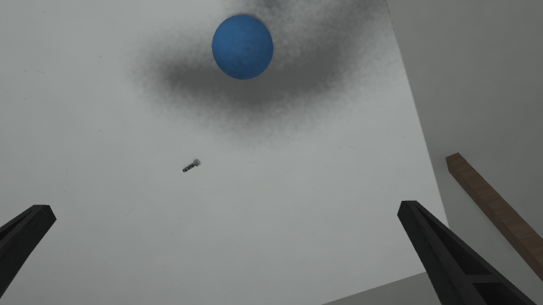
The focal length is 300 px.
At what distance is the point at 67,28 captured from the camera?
34.3cm

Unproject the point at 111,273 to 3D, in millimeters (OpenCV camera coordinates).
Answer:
(-314, 238, 598)

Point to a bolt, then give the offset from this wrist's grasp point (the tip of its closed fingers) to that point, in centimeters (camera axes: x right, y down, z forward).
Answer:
[193, 164], offset (-10.2, 0.1, 35.8)

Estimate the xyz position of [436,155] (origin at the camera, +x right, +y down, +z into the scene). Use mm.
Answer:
(877, 16, 1618)

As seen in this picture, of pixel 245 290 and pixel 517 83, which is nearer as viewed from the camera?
pixel 245 290

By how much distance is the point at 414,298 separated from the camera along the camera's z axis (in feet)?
7.962

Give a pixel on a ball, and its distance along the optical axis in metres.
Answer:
(243,47), 0.300 metres

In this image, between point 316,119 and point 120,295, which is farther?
point 120,295

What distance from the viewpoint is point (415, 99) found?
4.672ft

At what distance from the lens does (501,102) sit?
1.454m

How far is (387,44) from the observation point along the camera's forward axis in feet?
1.215

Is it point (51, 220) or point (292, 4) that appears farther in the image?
point (292, 4)

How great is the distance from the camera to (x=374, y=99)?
41.2 centimetres

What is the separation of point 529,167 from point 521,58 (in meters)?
0.699

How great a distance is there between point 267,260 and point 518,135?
5.366 feet

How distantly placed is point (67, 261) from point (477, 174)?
5.364ft

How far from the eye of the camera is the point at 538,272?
3.723 feet

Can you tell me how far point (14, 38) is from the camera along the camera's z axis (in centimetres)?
34.6

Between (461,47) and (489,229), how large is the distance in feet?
4.342
